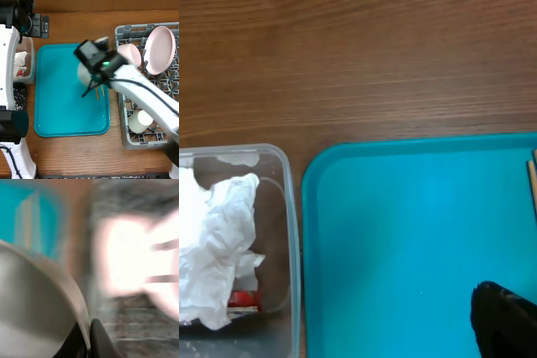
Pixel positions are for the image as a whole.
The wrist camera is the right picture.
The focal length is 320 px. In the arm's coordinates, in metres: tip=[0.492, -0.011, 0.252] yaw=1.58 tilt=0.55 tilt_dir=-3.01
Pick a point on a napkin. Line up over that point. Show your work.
Napkin: pixel (200, 239)
Going straight down, the gripper lands at: (336, 233)
Error right in the picture ≈ -0.135 m
Error up in the picture ≈ -0.006 m
Picture right, in the arm's axes = (cos(yaw), sin(yaw)) = (cos(1.58), sin(1.58)) = (-0.009, 1.000)
Picture up, in the arm's axes = (-sin(yaw), cos(yaw)) = (-1.000, -0.009)
Move = error right · picture right + error up · picture up = -0.135 · (-0.009, 1.000) + (-0.006) · (-1.000, -0.009) = (0.007, -0.135) m
Goal = tip + move = (0.492, -0.011) + (0.007, -0.135) = (0.499, -0.146) m
Distance to move = √(0.007² + (-0.135)²) = 0.135 m
Already lined up (within 0.02 m)? 0.135 ≥ 0.02, so no
